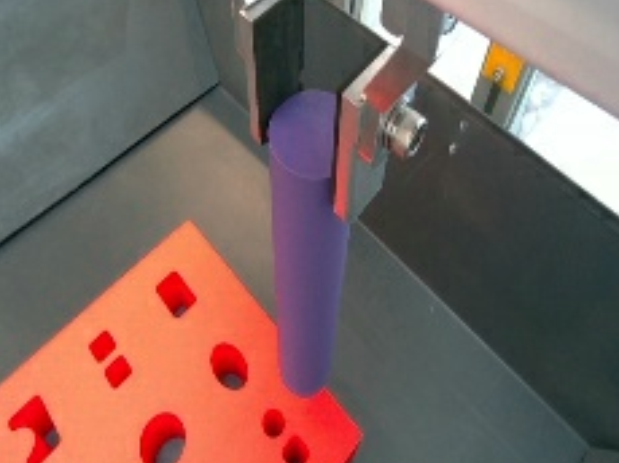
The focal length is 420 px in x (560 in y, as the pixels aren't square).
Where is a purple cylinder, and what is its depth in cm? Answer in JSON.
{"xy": [310, 240], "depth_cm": 16.5}
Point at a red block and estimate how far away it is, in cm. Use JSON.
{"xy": [157, 440], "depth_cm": 35.0}
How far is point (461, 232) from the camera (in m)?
0.401
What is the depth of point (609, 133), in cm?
55.6
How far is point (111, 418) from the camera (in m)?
0.333
